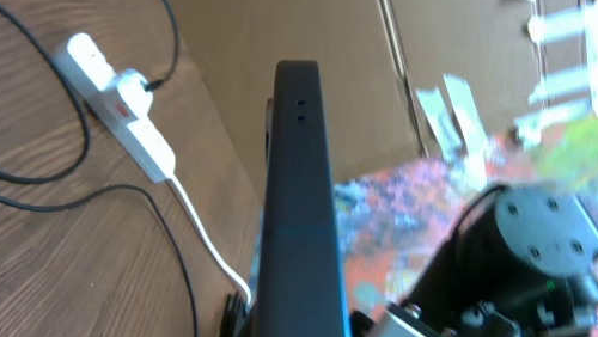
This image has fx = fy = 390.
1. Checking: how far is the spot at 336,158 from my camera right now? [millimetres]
995
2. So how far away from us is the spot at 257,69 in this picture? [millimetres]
898
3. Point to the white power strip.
121,89
